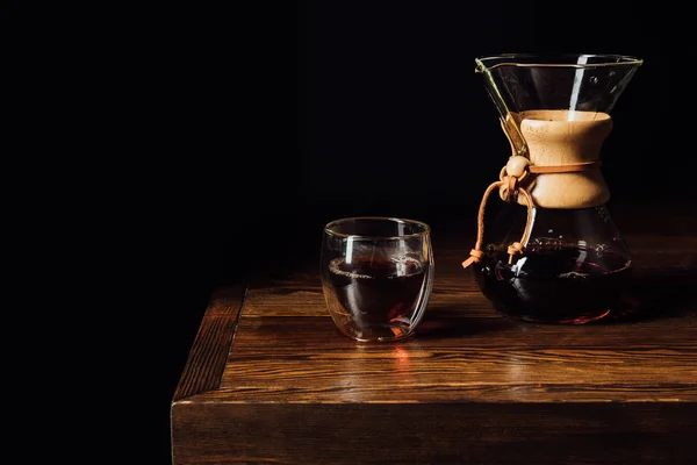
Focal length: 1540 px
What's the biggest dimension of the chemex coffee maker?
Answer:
Roughly 0.21 m.
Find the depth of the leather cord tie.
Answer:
Roughly 1.25 m.
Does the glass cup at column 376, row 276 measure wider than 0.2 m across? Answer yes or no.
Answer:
No.
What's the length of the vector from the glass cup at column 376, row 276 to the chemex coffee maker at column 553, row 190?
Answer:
Roughly 0.16 m.
